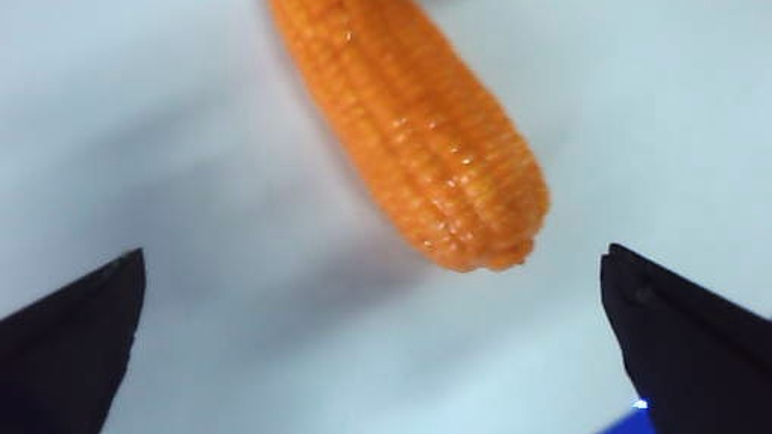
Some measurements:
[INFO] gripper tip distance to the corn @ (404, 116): 7 centimetres.
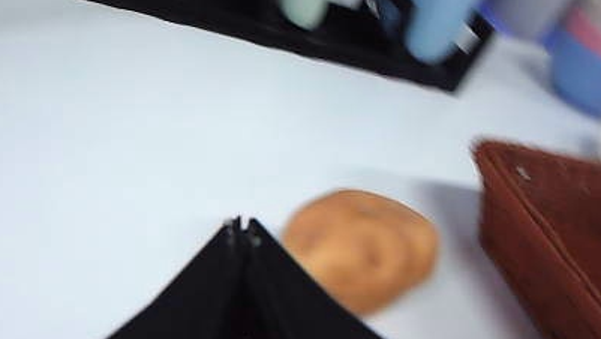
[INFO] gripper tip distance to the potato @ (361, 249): 22 centimetres.
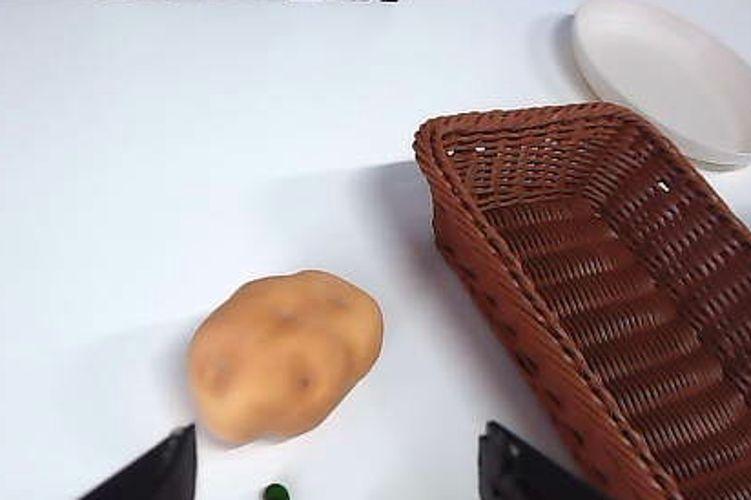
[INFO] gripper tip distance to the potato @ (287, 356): 20 centimetres.
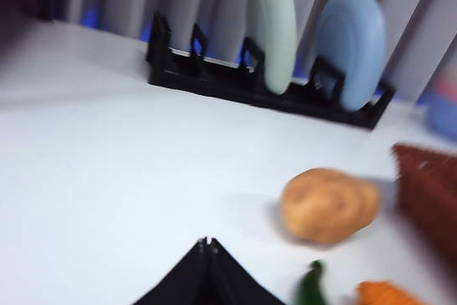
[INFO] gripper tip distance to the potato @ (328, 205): 19 centimetres.
